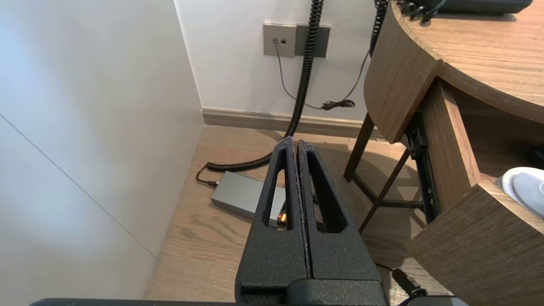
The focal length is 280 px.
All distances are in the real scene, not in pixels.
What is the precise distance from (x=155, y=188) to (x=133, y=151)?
136mm

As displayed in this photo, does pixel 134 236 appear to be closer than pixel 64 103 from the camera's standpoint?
No

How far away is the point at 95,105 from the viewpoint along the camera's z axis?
0.456m

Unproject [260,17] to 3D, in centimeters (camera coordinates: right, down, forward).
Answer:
(-3.0, -34.7, 68.2)

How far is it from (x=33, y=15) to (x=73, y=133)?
0.160 meters

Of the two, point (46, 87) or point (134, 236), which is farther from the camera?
point (134, 236)

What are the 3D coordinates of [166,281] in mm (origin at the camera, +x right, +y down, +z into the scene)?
(-266, 314, 687)

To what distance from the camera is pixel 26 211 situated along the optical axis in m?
0.355

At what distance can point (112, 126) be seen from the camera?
1.652ft

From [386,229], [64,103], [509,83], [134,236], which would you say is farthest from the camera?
[386,229]

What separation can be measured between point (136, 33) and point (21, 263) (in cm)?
43.3

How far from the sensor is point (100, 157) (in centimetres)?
47.9

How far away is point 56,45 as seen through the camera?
373 mm

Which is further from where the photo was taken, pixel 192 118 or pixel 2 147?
pixel 192 118

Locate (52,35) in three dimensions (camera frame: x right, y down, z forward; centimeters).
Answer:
(-29.6, -16.3, 36.6)

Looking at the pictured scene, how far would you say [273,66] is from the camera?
791 millimetres

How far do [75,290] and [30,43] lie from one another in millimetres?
382

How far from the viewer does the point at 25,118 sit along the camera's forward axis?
1.122 feet

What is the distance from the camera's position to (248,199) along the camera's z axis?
2.495ft

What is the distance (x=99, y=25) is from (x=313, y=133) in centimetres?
70.4

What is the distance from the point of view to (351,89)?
0.828 meters

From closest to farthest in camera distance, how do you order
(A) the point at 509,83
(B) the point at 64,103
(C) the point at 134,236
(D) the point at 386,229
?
1. (A) the point at 509,83
2. (B) the point at 64,103
3. (C) the point at 134,236
4. (D) the point at 386,229

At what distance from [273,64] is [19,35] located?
565 millimetres
